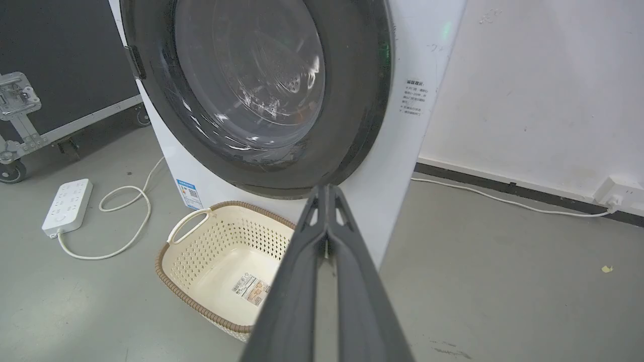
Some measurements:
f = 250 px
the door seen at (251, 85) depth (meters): 0.481
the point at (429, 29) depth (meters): 0.289
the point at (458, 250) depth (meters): 0.716
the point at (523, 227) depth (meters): 0.787
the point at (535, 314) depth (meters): 0.570
